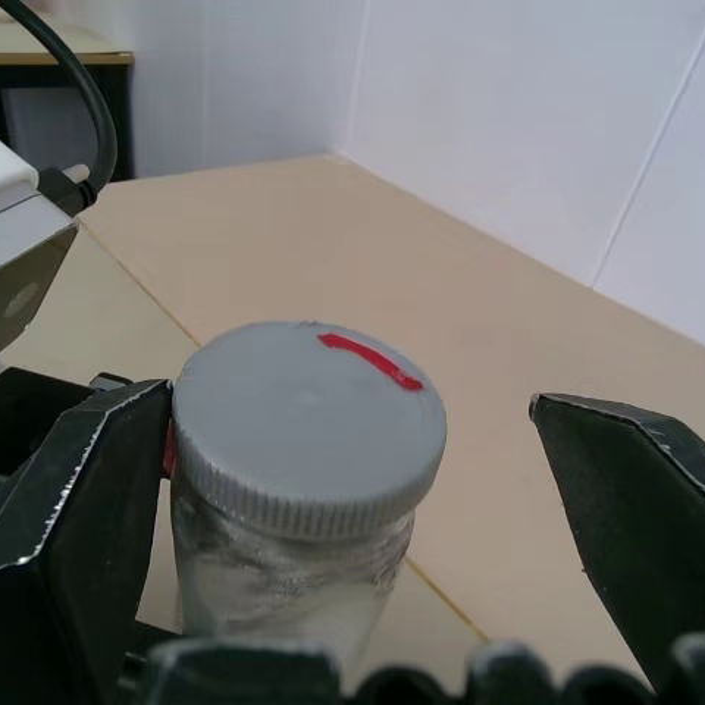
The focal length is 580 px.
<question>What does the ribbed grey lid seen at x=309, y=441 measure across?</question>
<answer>Probably around 4.2 centimetres.</answer>
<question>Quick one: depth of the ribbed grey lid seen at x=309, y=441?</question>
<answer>Roughly 8.6 centimetres from the viewpoint.</answer>
